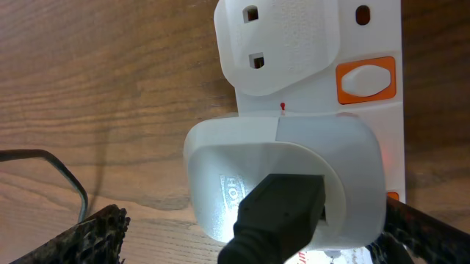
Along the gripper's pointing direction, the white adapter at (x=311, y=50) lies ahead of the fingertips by 0.8 inches.
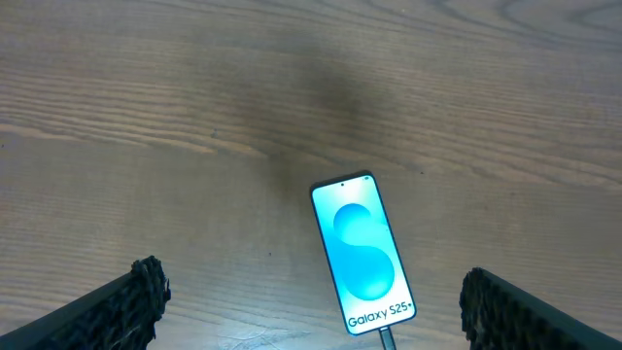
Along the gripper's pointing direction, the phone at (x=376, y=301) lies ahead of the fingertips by 6.4 inches.
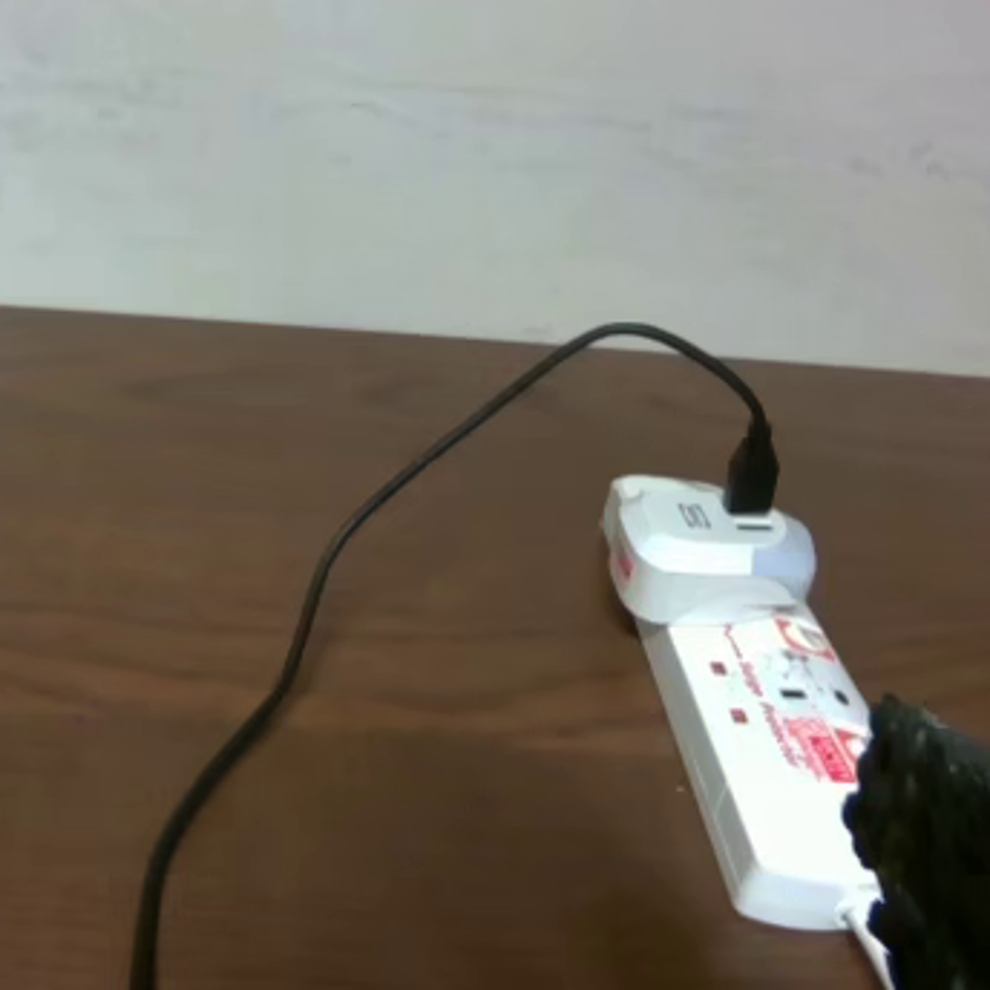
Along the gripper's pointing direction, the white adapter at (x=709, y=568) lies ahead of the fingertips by 8.5 inches.
